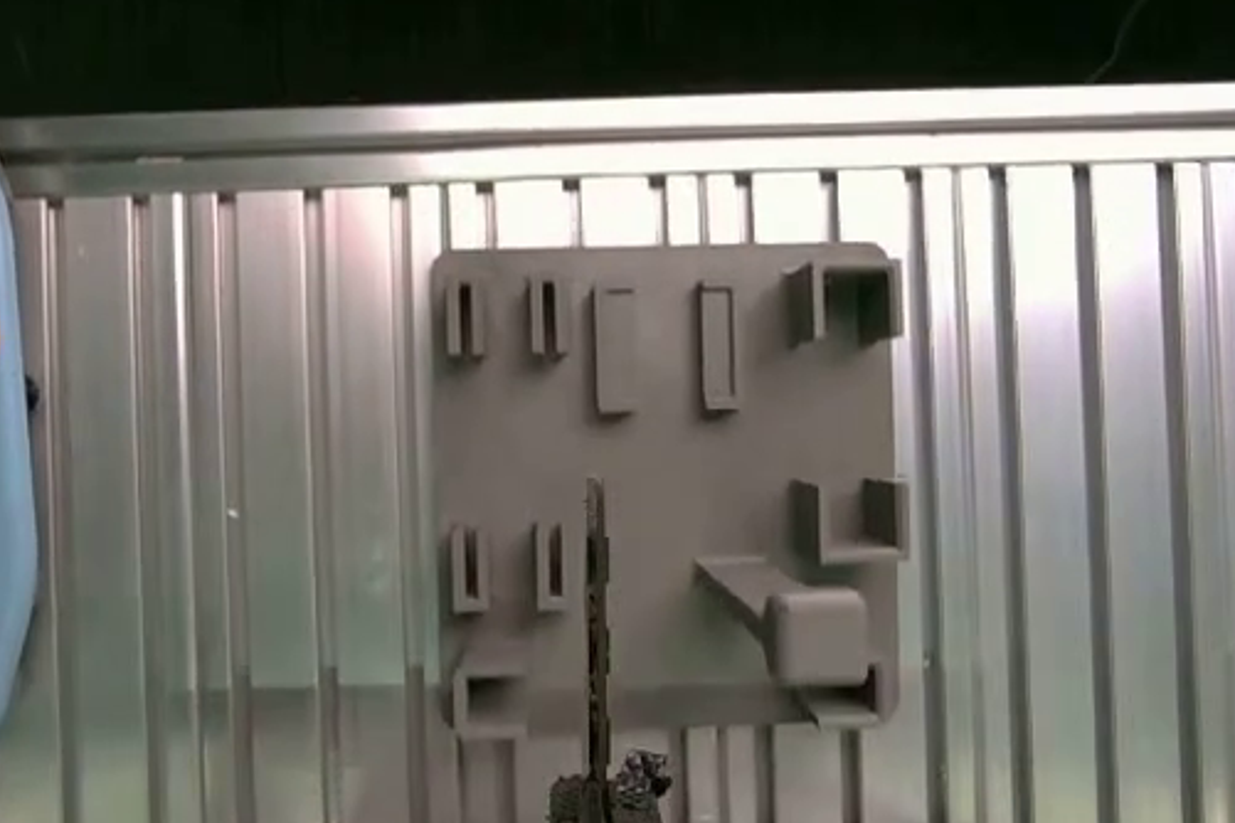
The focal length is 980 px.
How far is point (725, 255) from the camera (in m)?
0.443
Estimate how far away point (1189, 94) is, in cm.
45.3
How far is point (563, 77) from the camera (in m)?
1.253
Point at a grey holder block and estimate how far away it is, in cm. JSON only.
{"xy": [846, 528], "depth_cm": 43.8}
